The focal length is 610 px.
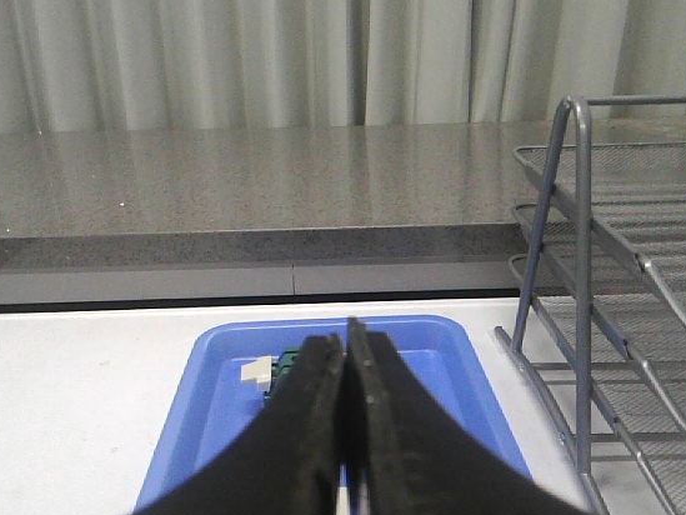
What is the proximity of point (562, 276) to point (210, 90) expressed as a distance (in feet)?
2.878

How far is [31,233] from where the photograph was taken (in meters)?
0.698

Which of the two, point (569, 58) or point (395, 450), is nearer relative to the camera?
point (395, 450)

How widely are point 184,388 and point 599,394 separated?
0.328 meters

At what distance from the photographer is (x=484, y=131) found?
1146mm

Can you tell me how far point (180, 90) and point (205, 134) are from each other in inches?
4.62

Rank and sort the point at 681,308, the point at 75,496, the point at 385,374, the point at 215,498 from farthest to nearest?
1. the point at 75,496
2. the point at 681,308
3. the point at 385,374
4. the point at 215,498

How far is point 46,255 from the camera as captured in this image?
2.287 ft

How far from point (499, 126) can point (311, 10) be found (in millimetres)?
425

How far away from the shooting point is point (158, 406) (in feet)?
1.816

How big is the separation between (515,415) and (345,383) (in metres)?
0.459

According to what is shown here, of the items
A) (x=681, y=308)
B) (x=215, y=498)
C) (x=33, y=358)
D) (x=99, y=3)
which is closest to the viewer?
(x=215, y=498)

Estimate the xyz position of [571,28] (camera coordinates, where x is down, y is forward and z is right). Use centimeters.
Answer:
(-45.2, 119.7, 45.0)

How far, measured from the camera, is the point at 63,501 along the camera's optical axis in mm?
455

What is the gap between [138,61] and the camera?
116.6 centimetres

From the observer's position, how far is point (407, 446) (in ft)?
0.249

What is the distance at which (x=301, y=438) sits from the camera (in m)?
0.080

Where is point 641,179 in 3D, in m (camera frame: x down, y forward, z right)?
(-0.077, 0.604, 0.294)

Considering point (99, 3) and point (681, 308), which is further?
point (99, 3)

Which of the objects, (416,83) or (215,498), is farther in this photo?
(416,83)

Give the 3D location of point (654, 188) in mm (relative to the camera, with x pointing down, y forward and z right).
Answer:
(-66, 584, 296)

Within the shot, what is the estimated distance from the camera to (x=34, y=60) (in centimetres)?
116.7

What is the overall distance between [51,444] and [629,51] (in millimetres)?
1199
